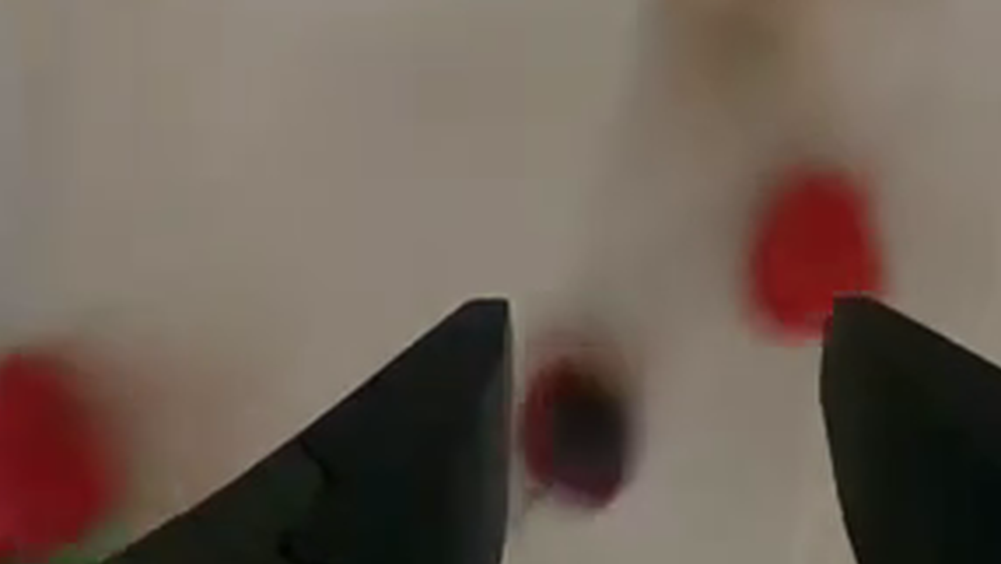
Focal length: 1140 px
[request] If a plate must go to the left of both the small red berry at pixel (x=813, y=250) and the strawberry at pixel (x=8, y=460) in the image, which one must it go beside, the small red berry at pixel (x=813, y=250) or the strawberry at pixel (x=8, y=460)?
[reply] The strawberry.
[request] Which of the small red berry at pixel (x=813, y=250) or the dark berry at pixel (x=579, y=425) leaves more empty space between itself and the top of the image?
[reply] The dark berry.
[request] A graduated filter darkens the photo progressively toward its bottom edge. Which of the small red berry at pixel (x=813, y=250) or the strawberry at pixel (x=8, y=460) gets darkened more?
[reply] The strawberry.
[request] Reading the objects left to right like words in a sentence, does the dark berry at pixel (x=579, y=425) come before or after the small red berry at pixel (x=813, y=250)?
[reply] Before.
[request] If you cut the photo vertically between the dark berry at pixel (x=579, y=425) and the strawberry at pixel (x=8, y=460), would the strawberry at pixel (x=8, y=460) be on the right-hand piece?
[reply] No.
